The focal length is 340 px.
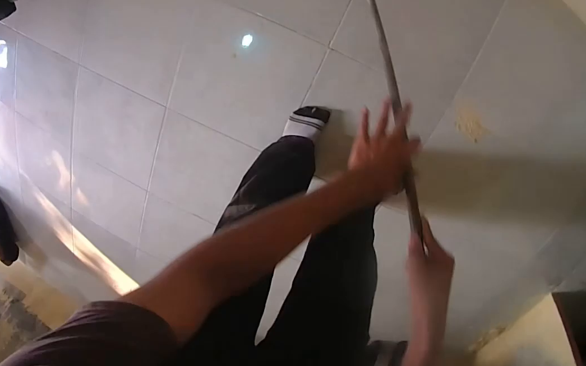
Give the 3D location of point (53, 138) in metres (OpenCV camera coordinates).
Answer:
(-1.116, -0.163, 1.312)

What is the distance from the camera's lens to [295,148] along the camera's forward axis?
40.09 inches

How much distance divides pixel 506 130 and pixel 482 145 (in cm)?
10.5

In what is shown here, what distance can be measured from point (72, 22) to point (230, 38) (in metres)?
0.644

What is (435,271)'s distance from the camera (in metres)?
0.437

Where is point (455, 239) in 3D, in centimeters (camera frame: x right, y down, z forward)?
(65.4, 25.1, 127.7)

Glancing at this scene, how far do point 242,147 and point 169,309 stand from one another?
874 millimetres

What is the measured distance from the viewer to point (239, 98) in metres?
1.044

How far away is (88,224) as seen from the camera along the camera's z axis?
1.686 m

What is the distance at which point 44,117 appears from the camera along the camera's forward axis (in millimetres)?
1262

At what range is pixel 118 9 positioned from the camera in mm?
924

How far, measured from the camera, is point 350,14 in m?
0.855

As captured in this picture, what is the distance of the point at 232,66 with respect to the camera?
0.985 meters

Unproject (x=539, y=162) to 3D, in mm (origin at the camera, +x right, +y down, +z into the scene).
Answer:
(950, -34, 1080)

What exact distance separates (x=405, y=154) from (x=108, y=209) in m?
1.489

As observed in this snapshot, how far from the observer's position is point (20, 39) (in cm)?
103.6
